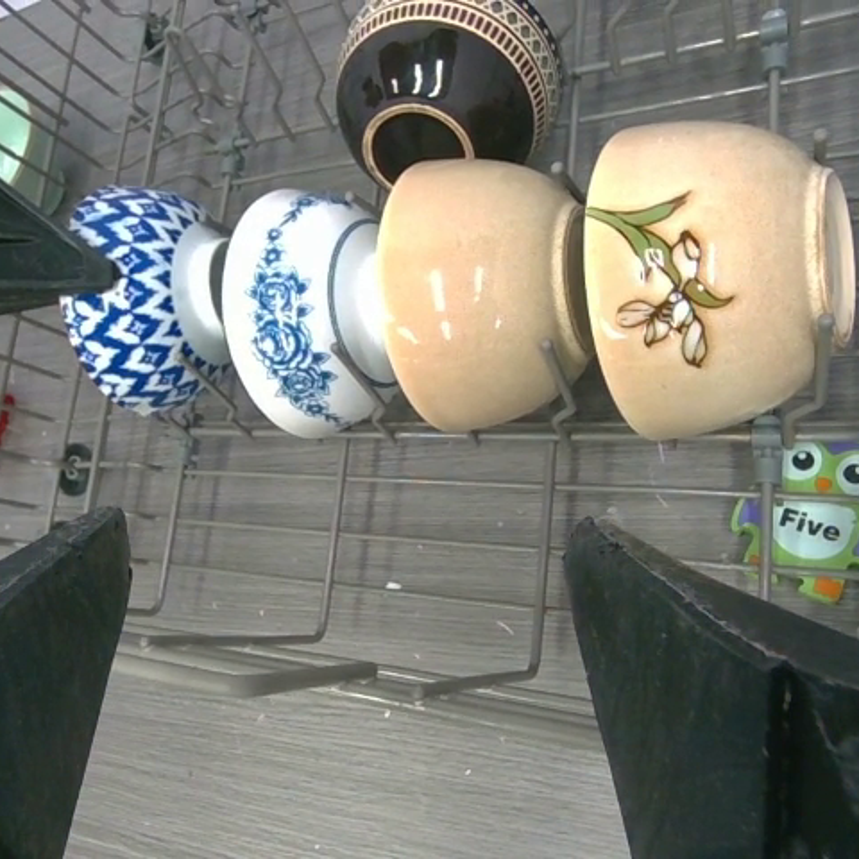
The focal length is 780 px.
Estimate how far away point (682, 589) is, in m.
0.102
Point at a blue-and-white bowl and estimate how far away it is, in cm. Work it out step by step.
Pixel: (145, 330)
Edges: (142, 190), (146, 413)
Apparent size = sqrt((146 - 142)^2 + (413 - 190)^2) = 223 px
True size ≈ 10.6 cm
Distance from the camera = focal length * true size / apparent size = 780 * 10.6 / 223 = 37.1 cm
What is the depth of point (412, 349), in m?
0.289
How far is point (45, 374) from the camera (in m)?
0.559
